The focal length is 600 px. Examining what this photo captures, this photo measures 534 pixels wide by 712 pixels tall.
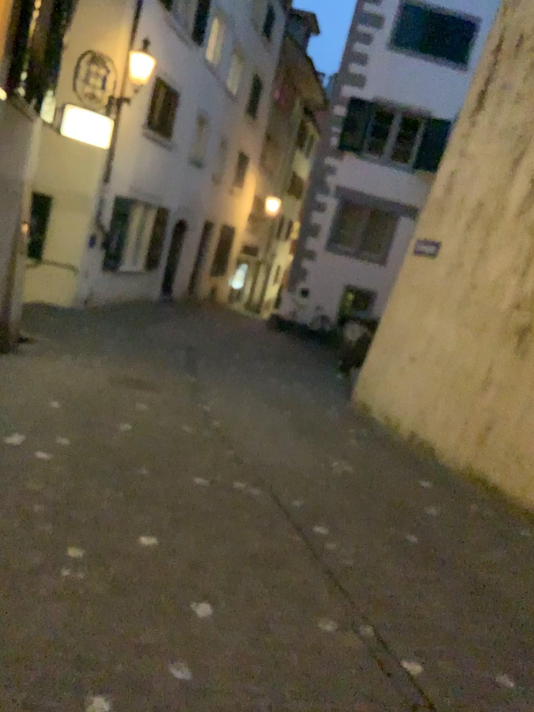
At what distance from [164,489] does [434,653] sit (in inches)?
78.3

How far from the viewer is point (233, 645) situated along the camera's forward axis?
2.40 meters

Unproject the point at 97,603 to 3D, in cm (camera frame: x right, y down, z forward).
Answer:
(-68, 104, 244)

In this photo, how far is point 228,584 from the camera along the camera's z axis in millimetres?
2898

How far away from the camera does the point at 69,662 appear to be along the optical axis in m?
2.05

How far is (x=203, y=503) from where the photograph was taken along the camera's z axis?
13.0 ft

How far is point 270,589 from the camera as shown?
2957mm

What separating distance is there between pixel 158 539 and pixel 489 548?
246 centimetres

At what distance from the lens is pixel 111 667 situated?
2076 millimetres

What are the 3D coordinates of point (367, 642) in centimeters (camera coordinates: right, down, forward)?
(45, 132, 269)

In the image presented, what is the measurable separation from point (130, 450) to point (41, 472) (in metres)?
1.03

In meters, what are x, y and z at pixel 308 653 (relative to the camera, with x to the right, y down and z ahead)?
(0.18, 1.26, 2.48)

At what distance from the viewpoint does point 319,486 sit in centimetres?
497

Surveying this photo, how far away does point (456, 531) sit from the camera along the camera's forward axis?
4500 millimetres

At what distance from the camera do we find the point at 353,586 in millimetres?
3225
